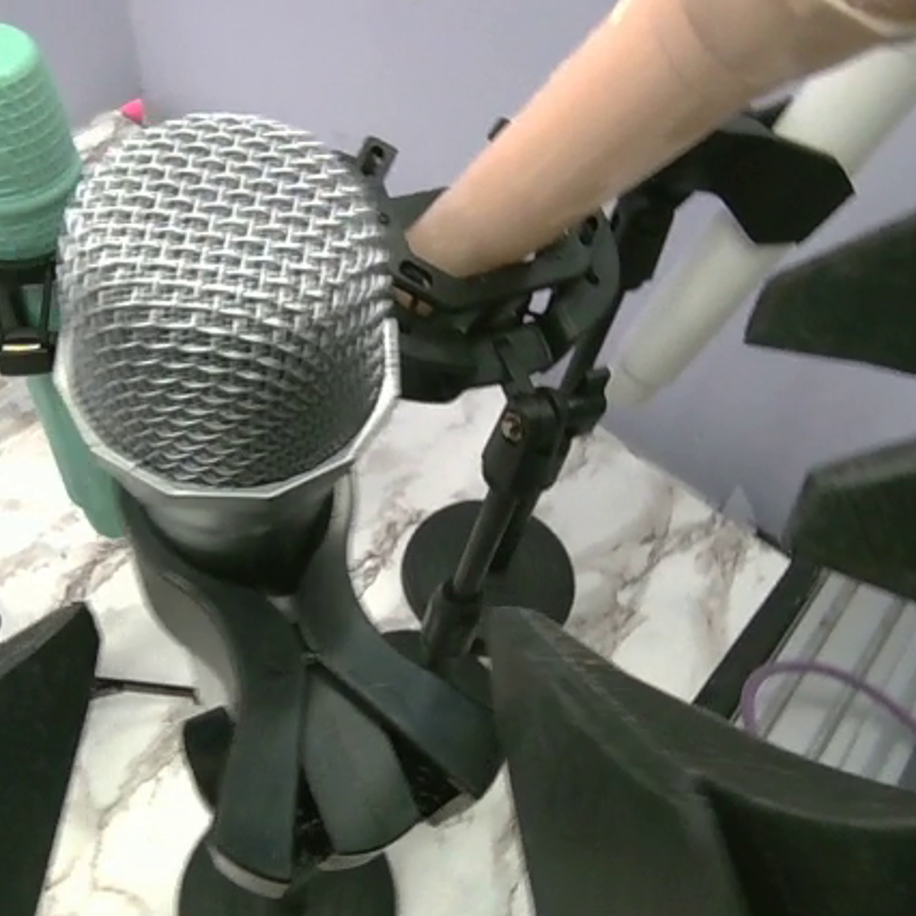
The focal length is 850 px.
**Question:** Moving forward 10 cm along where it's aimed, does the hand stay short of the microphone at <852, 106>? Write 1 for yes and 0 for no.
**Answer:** 1

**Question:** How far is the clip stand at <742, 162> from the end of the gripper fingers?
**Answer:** 25.6 cm.

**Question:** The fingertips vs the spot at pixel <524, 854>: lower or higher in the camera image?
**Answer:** Higher.

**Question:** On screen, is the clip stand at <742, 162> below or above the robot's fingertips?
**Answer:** Above.

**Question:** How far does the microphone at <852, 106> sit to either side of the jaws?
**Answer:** 18.0 cm right.

